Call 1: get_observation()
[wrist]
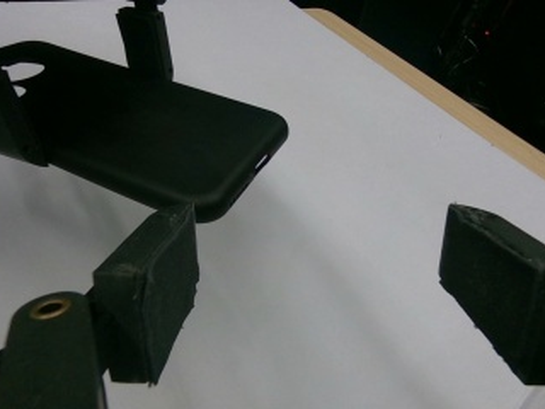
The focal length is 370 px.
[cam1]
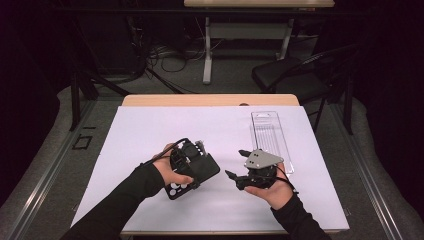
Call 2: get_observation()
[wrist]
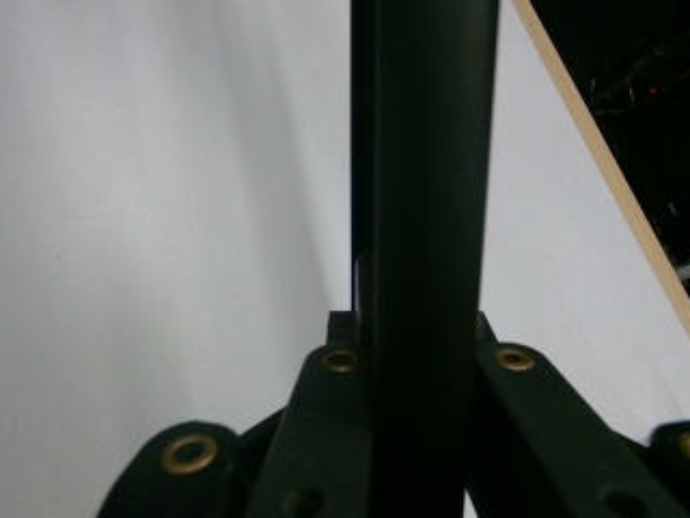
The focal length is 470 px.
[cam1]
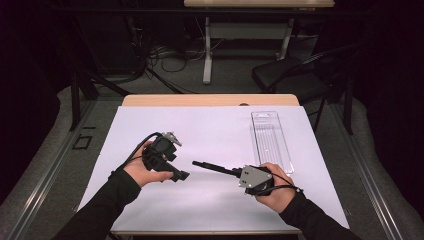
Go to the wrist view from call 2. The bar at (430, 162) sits 5 centimeters from the camera.
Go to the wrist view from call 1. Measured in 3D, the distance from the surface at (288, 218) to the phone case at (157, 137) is 13 centimeters.
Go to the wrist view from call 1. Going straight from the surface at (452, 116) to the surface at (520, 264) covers 39 centimeters.
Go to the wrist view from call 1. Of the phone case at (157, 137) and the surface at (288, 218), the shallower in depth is the phone case at (157, 137).
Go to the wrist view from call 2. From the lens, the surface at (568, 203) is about 36 centimeters away.
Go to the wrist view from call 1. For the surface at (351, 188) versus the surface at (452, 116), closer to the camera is the surface at (351, 188).
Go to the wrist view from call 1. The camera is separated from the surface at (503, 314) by 7 centimeters.
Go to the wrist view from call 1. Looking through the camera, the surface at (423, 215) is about 29 centimeters away.
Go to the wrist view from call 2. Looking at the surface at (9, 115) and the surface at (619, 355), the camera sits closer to the surface at (9, 115).
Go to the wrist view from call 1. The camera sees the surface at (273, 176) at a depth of 29 centimeters.
